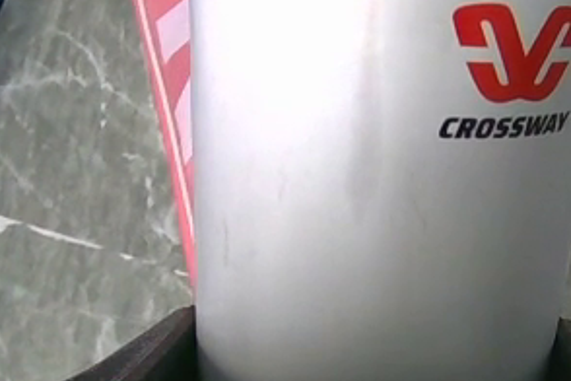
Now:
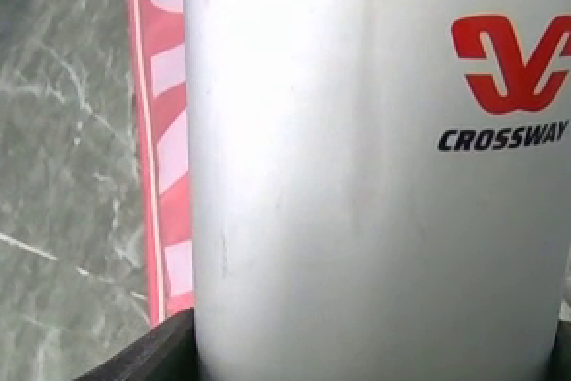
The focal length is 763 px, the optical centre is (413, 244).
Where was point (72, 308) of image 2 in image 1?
[122, 295]
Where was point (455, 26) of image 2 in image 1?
moved
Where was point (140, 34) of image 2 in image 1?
out of view
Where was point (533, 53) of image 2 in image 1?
moved
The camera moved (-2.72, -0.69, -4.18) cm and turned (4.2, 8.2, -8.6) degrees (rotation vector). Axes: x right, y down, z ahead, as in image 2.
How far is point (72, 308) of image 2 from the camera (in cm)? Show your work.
Match in image 1: (122, 295)
Lens distortion: small
With the camera's turn undone = (122, 295) rotated by (-4.2, -8.2, 8.6) degrees = (-22, 301)
Parallax in x = -22 - 72 = -94 px
Pixels from centre = -22 - 413 = -435 px
Depth = (focal length * move right - pixels from centre * move ahead) / parallax = (763 * (-2.72) - (-435) * (-4.18)) / (-94) = (-2075.36 - 1818.3) / (-94) = -3893.66 / (-94) = 41.4 cm
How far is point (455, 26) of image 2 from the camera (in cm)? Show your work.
Match in image 1: it moved, so can't triangulate
Depth by eye: about 8.9 cm
